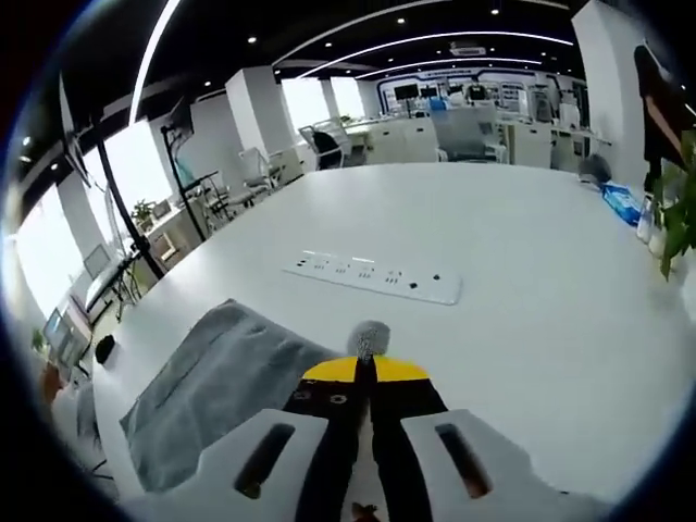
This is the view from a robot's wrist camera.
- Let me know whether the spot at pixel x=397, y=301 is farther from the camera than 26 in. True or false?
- false
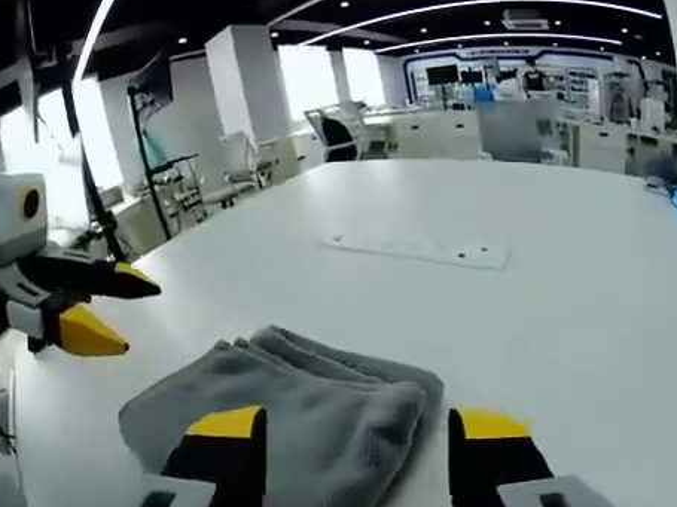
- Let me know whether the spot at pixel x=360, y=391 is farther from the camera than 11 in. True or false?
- false
